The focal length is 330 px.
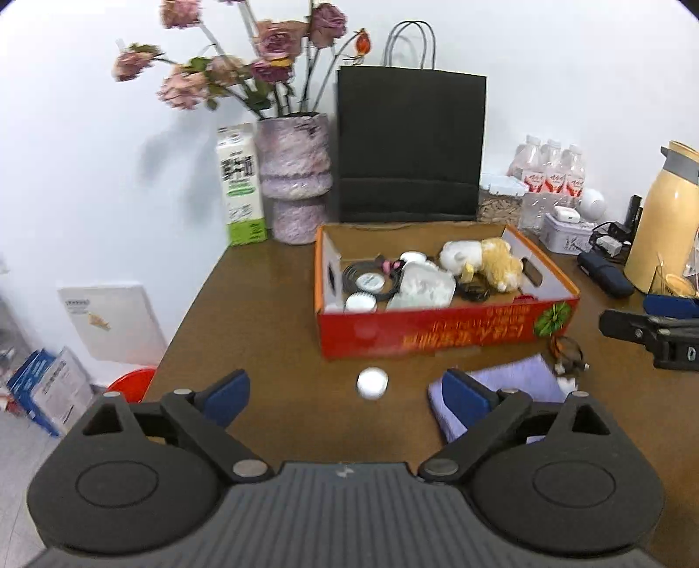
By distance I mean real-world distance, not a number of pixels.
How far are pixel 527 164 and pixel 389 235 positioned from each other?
0.359m

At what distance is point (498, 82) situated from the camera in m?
0.503

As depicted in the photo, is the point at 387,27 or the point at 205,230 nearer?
the point at 387,27

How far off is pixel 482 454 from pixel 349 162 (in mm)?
521

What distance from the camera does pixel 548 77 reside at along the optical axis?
0.477 metres

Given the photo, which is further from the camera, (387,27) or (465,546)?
(387,27)

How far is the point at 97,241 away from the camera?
0.709m

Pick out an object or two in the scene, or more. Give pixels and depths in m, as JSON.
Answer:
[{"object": "fluffy plush toy", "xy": [485, 260], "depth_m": 0.463}, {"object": "red cardboard box", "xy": [446, 330], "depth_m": 0.337}, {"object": "wooden table", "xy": [262, 315], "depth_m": 0.430}, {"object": "round white cap", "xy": [372, 383], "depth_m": 0.318}]

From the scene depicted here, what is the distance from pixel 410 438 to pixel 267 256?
406 mm

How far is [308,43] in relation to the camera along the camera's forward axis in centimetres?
36.5

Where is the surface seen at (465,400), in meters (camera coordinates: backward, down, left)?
(-0.115, 0.042, -0.045)

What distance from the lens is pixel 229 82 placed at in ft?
1.404

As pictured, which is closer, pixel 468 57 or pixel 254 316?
pixel 254 316

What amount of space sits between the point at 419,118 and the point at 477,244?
0.227 m

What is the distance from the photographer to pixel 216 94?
0.403 m

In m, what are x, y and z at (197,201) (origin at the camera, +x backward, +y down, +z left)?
(-0.662, -0.206, 0.337)

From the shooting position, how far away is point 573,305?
1.096 ft

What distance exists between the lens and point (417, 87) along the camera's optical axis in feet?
1.456
